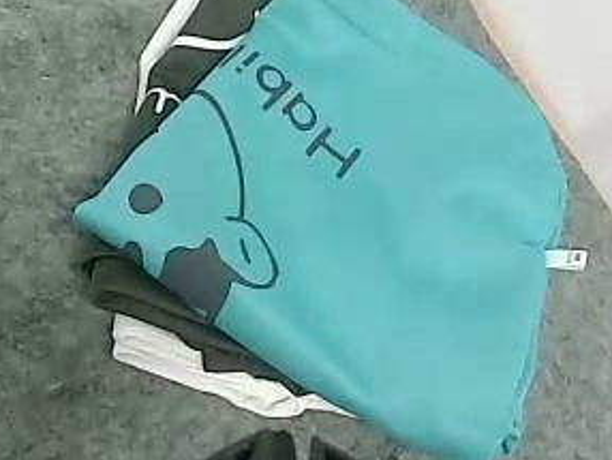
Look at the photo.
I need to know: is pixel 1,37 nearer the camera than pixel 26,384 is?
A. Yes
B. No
B
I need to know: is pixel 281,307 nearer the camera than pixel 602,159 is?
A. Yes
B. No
A
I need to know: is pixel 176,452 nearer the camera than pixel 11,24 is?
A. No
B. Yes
B
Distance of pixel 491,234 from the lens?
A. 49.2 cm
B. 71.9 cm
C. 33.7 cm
C
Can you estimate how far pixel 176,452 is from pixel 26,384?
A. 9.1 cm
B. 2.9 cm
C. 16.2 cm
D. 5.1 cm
D
